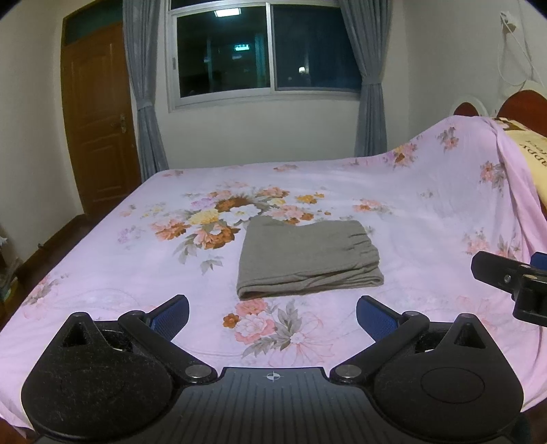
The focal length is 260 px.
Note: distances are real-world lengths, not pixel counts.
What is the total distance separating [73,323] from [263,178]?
1152 mm

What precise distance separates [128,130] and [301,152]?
156.9 cm

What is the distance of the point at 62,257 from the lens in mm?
1549

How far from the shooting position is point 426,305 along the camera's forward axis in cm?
42.4

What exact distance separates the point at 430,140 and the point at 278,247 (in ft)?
2.71

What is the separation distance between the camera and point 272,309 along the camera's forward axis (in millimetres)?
454

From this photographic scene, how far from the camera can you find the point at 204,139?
2001mm

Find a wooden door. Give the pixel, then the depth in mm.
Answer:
(99,130), 1834 mm

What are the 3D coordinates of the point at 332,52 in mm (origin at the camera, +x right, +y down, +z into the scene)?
(504, -1582, 1731)

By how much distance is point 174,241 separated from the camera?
2.269ft

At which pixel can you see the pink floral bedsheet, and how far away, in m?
(102, 266), 0.582 m

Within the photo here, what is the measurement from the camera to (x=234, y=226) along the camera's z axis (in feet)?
2.45

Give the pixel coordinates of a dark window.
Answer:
(263, 51)

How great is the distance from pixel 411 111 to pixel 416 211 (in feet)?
5.53

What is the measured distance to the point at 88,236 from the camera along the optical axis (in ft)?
2.41

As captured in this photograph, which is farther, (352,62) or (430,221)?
(352,62)

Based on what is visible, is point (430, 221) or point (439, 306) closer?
point (439, 306)

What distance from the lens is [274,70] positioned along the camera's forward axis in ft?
5.95

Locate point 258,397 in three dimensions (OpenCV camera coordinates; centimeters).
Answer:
(-0.4, 3.8, 5.2)
